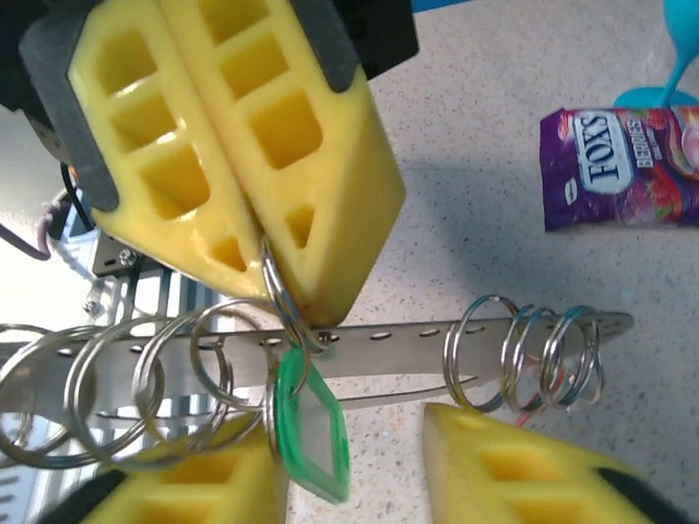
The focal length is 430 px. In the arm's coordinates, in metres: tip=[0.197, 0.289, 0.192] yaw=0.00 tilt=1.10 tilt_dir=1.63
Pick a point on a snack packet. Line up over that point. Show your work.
Snack packet: at (623, 164)
Where the gripper would land: (396, 518)
Error right in the image: about 0.190 m
Error up in the image: about 0.228 m
Image right, in the arm's axes = (cos(yaw), sin(yaw)) = (cos(0.00), sin(0.00)) = (1.000, 0.000)
Image up, in the arm's axes = (-sin(yaw), cos(yaw)) = (0.000, 1.000)
Move = error right * image right + error up * image up = 0.190 * (1.000, 0.000) + 0.228 * (0.000, 1.000) = (0.190, 0.228) m
Goal = tip + move = (0.197, 0.289) + (0.190, 0.228) = (0.387, 0.517) m
Distance to move = sqrt(0.190^2 + 0.228^2) = 0.297 m
Already lined up (within 0.02 m)? 0.297 >= 0.02, so no
